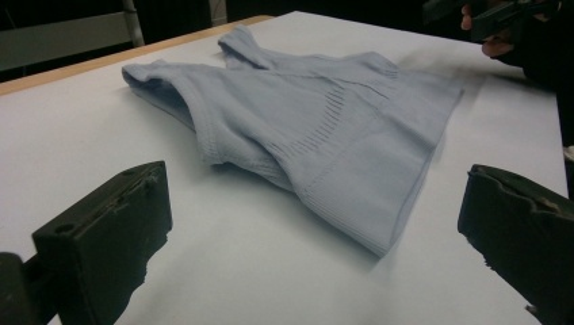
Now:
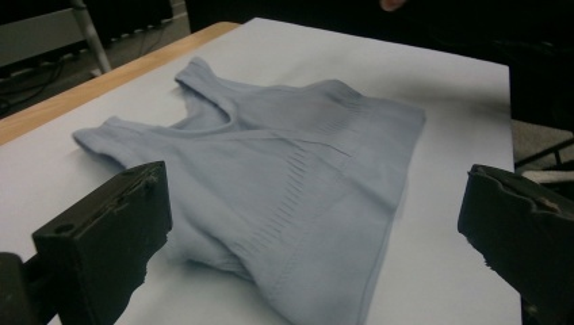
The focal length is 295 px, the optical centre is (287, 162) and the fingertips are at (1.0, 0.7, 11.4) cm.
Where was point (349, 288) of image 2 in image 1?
[385, 203]
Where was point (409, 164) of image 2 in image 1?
[447, 122]
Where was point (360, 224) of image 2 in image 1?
[397, 155]
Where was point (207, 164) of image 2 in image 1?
[248, 88]
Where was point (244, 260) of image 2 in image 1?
[280, 159]
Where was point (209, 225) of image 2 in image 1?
[246, 128]
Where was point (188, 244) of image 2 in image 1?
[226, 141]
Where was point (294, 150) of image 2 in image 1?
[333, 88]
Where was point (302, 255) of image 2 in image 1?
[338, 167]
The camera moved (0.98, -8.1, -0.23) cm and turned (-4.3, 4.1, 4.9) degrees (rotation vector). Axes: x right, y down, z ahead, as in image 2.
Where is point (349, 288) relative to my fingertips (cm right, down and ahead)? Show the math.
In image 1: (385, 203)
Lens distortion: small
Without the rotation = (385, 203) rotated by (4.3, -4.1, -4.9) degrees = (364, 173)
Shift in y = 173 - 288 = -115 px
Pixels from centre = 173 - 162 = 11 px
Depth = (focal length * move down - pixels from centre * move ahead) / shift = (295 * (-8.1) - 11 * (-0.23)) / (-115) = (-2389.5 - (-2.53)) / (-115) = -2386.97 / (-115) = 20.8 cm
Right of the camera = (x - centre x) * depth / focal length = (349 - 287) * 20.8 / 295 = 4.4 cm
Down from the camera = (y - centre y) * depth / focal length = (288 - 162) * 20.8 / 295 = 8.9 cm
From the fingertips = (right, down, depth) - fingertips = (4.4, 8.9, 20.8) - (1.0, 0.7, 11.4) = (3.4, 8.2, 9.4) cm
Between the fingers? no
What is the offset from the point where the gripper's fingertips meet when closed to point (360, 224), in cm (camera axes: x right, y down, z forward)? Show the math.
In image 1: (397, 155)
Lens distortion: small
Without the rotation = (397, 155) rotated by (4.3, -4.1, -4.9) degrees = (372, 125)
Shift in y = 125 - 224 = -99 px
Pixels from centre = 125 - 162 = -37 px
Depth = (focal length * move down - pixels from centre * move ahead) / shift = (295 * (-8.1) - (-37) * (-0.23)) / (-99) = (-2389.5 - 8.51) / (-99) = -2398.01 / (-99) = 24.2 cm
Right of the camera = (x - centre x) * depth / focal length = (360 - 287) * 24.2 / 295 = 6.0 cm
Down from the camera = (y - centre y) * depth / focal length = (224 - 162) * 24.2 / 295 = 5.1 cm
From the fingertips = (right, down, depth) - fingertips = (6.0, 5.1, 24.2) - (1.0, 0.7, 11.4) = (5.0, 4.4, 12.8) cm
Between the fingers? no
